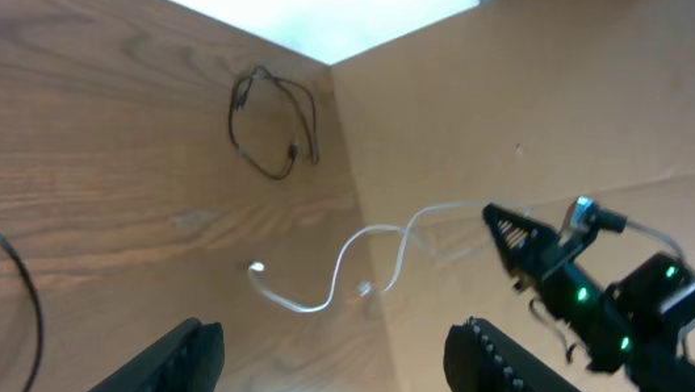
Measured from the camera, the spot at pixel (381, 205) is 977 mm away.
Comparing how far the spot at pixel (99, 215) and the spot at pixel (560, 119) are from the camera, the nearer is the spot at pixel (99, 215).
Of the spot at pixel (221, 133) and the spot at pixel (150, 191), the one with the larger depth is the spot at pixel (221, 133).
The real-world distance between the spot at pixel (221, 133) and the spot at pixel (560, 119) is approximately 616 mm.
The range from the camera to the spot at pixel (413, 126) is 930 mm.
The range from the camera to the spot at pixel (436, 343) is 947 mm.
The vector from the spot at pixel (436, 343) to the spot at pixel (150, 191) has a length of 704 mm.
